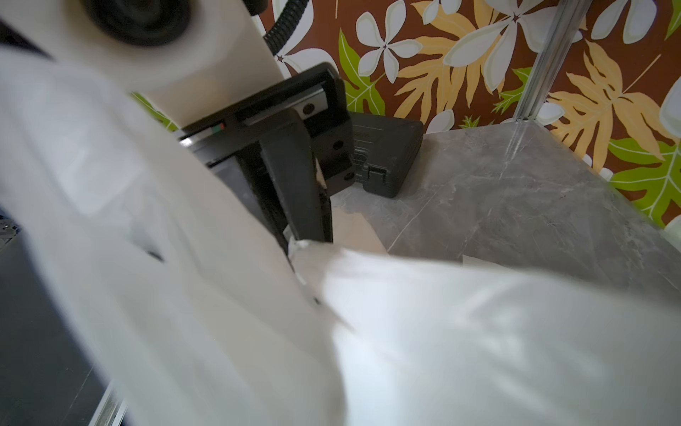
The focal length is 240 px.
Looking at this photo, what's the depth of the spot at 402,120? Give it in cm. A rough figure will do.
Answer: Estimated at 54 cm.
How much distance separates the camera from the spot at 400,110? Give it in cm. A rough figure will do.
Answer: About 62 cm from the camera.
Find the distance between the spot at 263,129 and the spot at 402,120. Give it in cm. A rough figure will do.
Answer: 49 cm or so.
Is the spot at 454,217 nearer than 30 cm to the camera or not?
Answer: No.
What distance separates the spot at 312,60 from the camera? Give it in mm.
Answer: Somewhere near 534 mm.
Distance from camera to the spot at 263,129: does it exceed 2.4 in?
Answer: Yes.
